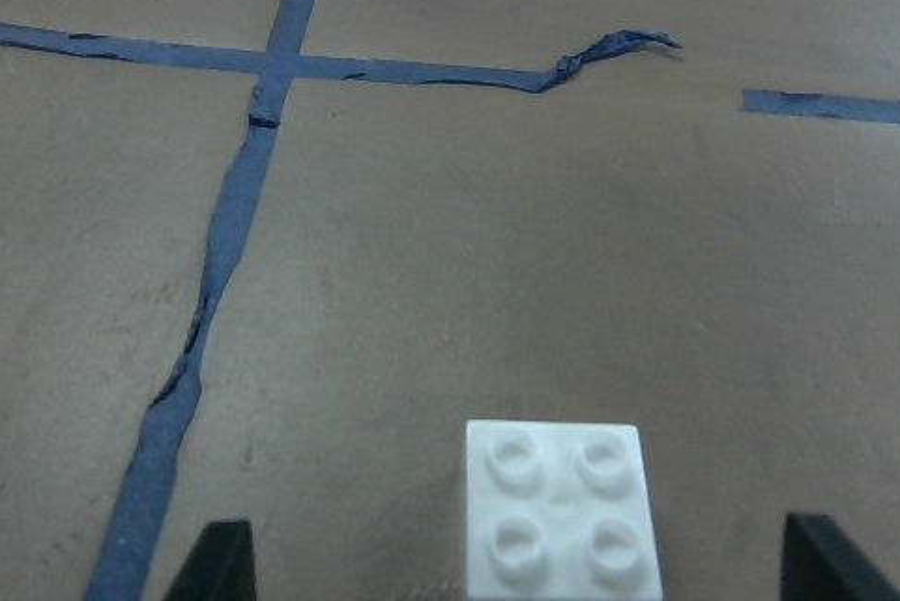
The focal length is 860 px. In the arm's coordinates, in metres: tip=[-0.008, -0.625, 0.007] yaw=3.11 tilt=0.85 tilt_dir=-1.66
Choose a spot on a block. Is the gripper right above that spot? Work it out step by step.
Block: at (560, 525)
Where the gripper would land: (515, 545)
Gap right in the image: about 0.006 m
Gap up in the image: about -0.003 m
Image right, in the arm's axes = (cos(yaw), sin(yaw)) = (cos(3.11), sin(3.11)) = (-1.000, 0.032)
Image up, in the arm's axes = (-sin(yaw), cos(yaw)) = (-0.032, -1.000)
Move = gap right * image right + gap up * image up = 0.006 * (-1.000, 0.032) + (-0.003) * (-0.032, -1.000) = (-0.006, 0.003) m
Goal = tip + move = (-0.008, -0.625) + (-0.006, 0.003) = (-0.014, -0.622) m
Length of the move = sqrt((-0.006)^2 + 0.003^2) = 0.007 m
Lined up (within 0.02 m)? 0.007 < 0.02, so yes
